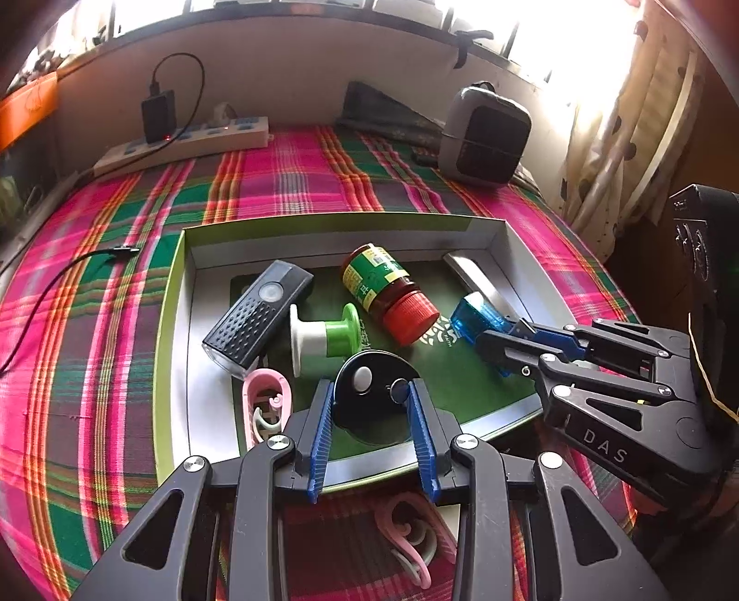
How much distance lies between the point at (314, 417) and the point at (516, 134), point to point? (Unit: centimetres) Answer: roughly 38.0 cm
From the point at (272, 282), how far is the open box near (177, 296)? (Unit: centimetres) Answer: roughly 5.3 cm
What's the camera depth reading for the open box near (177, 296)? (Unit: centimetres) Answer: roughly 12.5 cm
Estimate the camera's range to the black disc near (369, 398). (Unit: centimetres) Answer: roughly 11.4 cm
How far from the camera would you say the point at (336, 234) is? (Unit: centimetres) Answer: roughly 17.8 cm
Is the point at (516, 134) nearer to the point the photo was taken from than the point at (597, 235)? (yes/no) Answer: yes
Give me the depth of the point at (314, 417). (Unit: centimetres) Answer: roughly 9.1 cm
